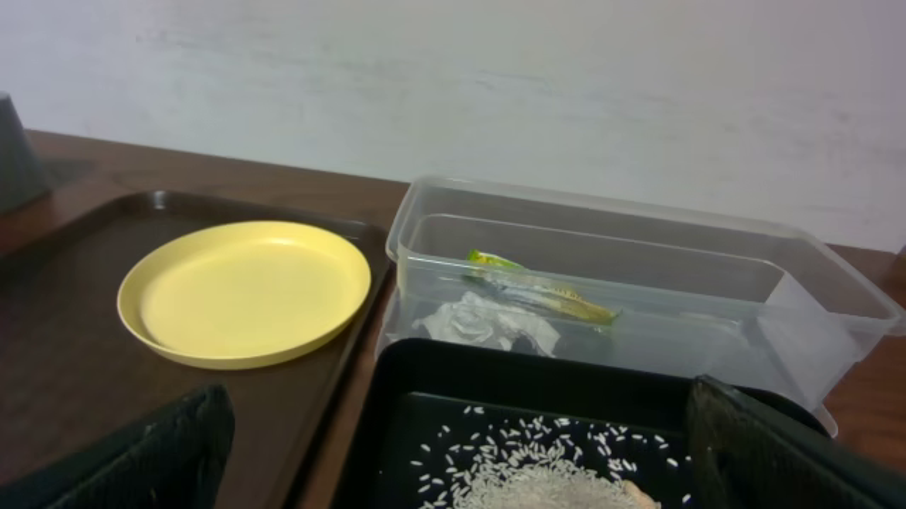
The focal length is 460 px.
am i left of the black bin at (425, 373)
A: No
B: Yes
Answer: A
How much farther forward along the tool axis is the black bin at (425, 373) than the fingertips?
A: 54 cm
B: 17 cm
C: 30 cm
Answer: B
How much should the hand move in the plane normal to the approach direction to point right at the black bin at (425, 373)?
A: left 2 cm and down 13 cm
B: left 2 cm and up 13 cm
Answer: A
